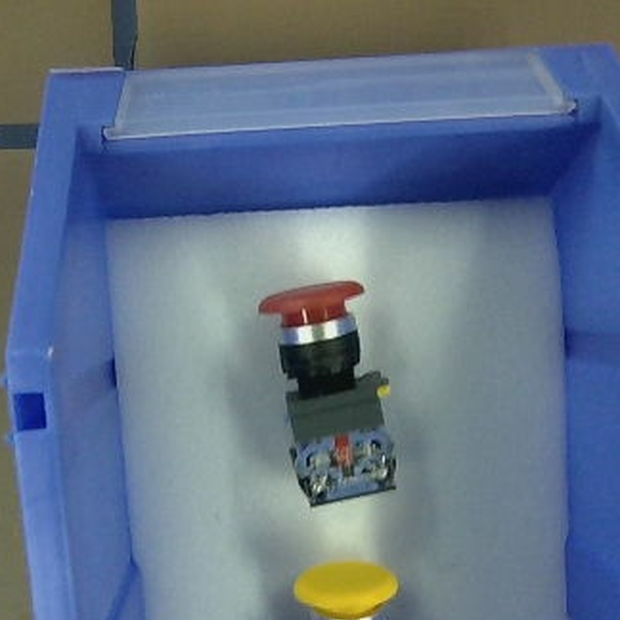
How much is the width of the yellow button located at [349, 590] in metres? Use a full sentence.
Edge to edge, the yellow button located at [349, 590] spans 0.039 meters.

Can you tell how far the yellow button located at [349, 590] is from the camera in metres? Use a full sentence.
The distance between the lens and the yellow button located at [349, 590] is 0.338 meters.

How far is the red cap located at [314, 303] from me, looking through this camera in metres? Use a full sentence.
The red cap located at [314, 303] is at a depth of 0.325 meters.

